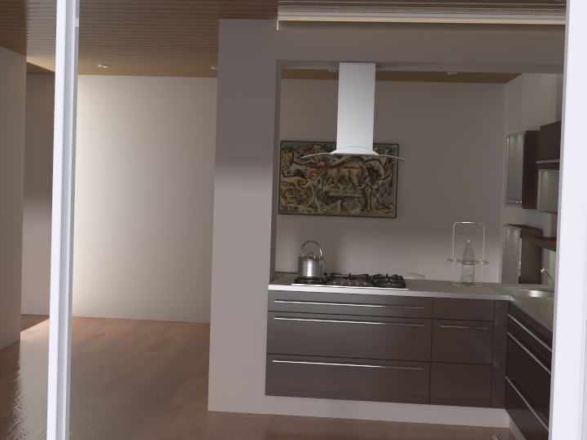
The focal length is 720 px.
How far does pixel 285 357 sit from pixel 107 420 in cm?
124

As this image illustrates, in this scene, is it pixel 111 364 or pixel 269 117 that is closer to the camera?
pixel 269 117

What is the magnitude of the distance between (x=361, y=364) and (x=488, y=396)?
0.86 metres

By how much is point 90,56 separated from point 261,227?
2866 millimetres

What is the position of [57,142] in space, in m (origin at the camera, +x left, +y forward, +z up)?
(0.50, 1.51, 0.16)

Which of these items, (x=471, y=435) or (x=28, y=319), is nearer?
(x=471, y=435)

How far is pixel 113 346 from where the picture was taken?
680 cm

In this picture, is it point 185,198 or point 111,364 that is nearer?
point 111,364

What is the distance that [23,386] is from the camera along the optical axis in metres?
5.44

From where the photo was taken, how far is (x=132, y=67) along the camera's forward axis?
7.30 meters

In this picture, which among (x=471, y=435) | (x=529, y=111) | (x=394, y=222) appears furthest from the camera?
(x=394, y=222)

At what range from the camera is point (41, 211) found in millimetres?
8073

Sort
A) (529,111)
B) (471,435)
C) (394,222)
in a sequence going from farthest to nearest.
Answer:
(394,222)
(529,111)
(471,435)

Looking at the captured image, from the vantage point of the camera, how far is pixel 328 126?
25.6 ft

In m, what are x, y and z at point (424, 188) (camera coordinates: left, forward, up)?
(-1.41, 7.75, 0.34)

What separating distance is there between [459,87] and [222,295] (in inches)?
157

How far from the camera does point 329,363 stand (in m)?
4.85

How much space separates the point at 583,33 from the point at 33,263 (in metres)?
7.58

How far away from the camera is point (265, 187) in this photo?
492 centimetres

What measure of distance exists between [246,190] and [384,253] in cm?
322

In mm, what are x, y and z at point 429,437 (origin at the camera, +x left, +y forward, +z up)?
(-866, 4655, -1388)

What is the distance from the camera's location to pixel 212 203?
7.93 metres

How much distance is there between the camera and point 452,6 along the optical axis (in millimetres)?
4358
